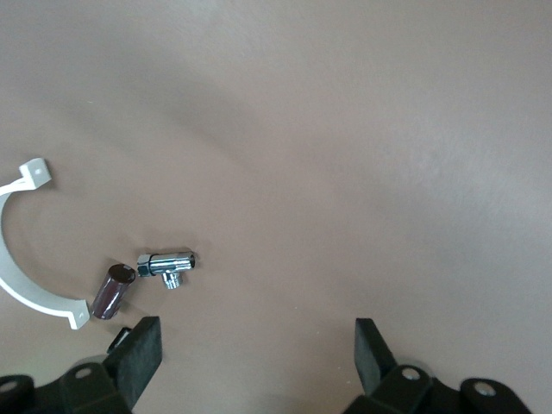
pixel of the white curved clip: (x=22, y=276)
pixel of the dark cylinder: (x=113, y=291)
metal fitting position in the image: (x=168, y=261)
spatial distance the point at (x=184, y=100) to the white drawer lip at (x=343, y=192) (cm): not in this picture
